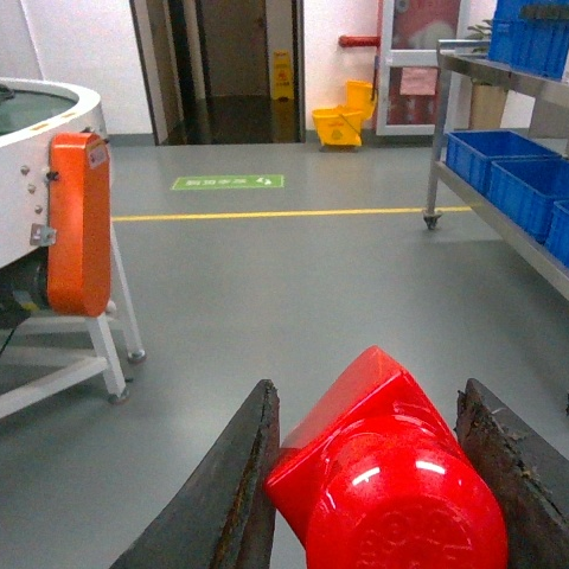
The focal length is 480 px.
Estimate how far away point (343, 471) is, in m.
0.071
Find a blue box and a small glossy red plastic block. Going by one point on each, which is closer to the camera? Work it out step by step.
Blue box: at (525, 189), depth ≈ 169.4 cm
Small glossy red plastic block: at (372, 483), depth ≈ 6.7 cm
Comparison: 6.7 < 169.4
Answer: small glossy red plastic block
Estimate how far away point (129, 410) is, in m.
1.495
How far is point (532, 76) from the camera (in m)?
1.570
